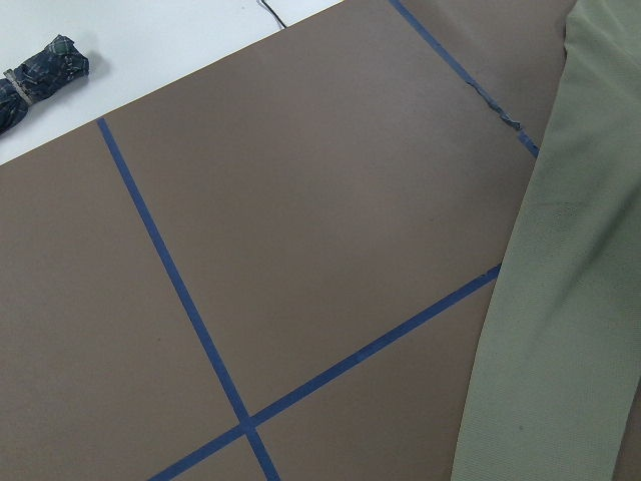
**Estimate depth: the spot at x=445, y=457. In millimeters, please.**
roughly 400 mm

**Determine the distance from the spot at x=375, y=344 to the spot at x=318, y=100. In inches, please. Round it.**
roughly 12 in

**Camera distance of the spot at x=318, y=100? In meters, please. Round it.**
roughly 0.55 m

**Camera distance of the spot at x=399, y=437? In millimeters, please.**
roughly 408 mm

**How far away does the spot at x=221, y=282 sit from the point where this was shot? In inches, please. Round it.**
roughly 19 in

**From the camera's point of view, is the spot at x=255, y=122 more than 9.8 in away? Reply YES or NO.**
YES

